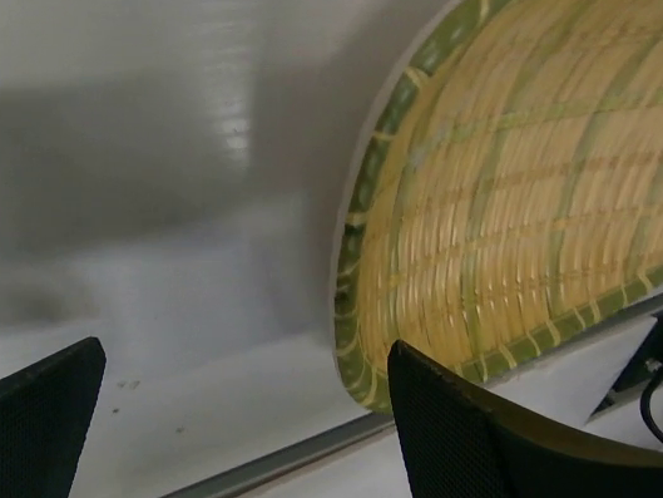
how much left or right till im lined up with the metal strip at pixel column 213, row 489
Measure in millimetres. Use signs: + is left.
18
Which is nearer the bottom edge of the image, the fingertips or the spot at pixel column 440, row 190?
the fingertips
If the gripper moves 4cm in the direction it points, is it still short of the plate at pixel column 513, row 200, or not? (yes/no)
yes
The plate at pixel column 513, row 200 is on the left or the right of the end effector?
right
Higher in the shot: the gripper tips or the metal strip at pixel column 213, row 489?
the gripper tips
